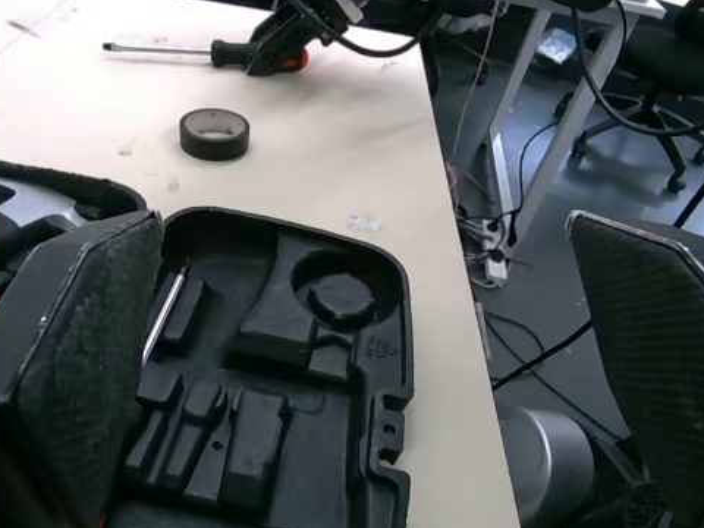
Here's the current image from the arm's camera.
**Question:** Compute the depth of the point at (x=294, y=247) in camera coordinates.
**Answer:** About 12.8 in.

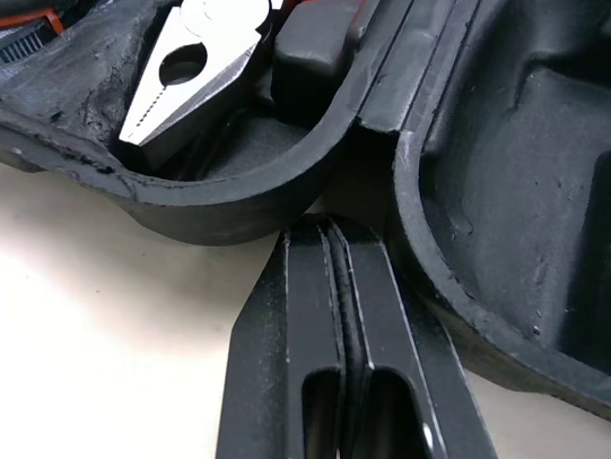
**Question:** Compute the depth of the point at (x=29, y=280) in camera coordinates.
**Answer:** About 3.7 in.

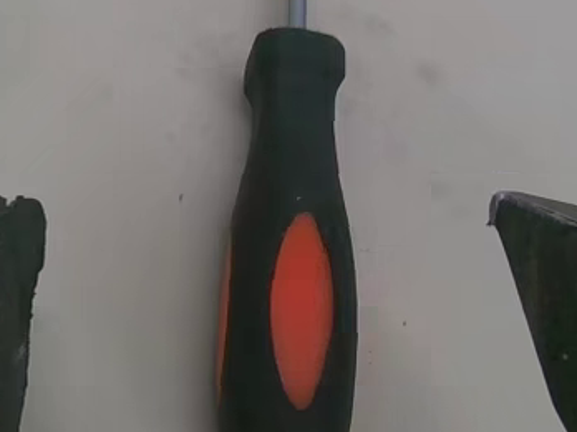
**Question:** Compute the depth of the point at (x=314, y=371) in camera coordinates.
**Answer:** About 4.4 in.

